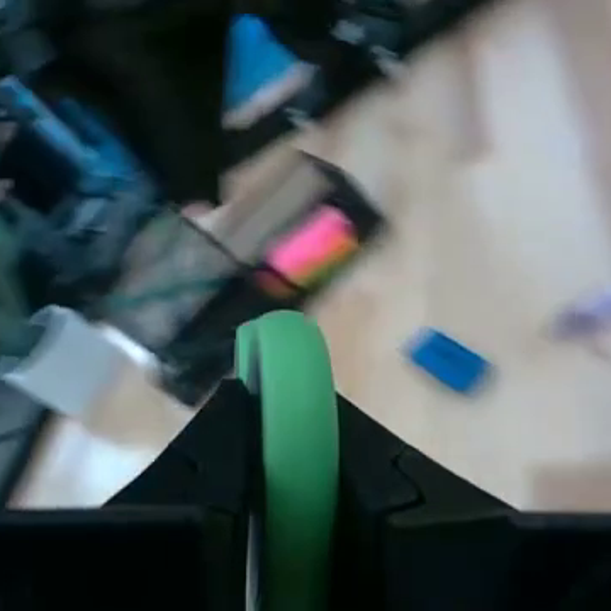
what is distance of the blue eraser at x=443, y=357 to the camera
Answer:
I'd say 0.289 metres.
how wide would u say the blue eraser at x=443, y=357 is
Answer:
Just about 0.023 metres.
